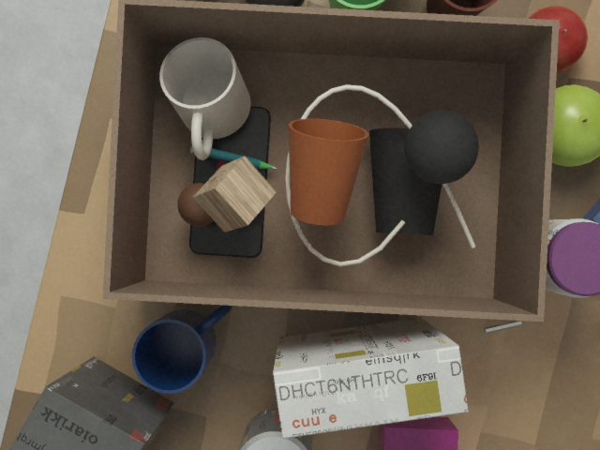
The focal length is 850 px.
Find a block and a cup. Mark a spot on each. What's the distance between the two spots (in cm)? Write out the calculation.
Block: at (234, 194), depth ≈ 78.0 cm
Cup: at (400, 187), depth ≈ 82.3 cm
Offset in the image plane ≈ 15.8 cm
Depth offset = 82.3 − 78.0 = 4.3 cm
Total distance = √(offset in the image plane² + depth offset²) = √(15.8² + 4.3²) = 16.4 cm
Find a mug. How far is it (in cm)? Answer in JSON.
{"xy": [176, 349], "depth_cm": 89.5}
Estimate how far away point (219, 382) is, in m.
0.899
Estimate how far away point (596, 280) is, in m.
0.750
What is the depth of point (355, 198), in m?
0.896
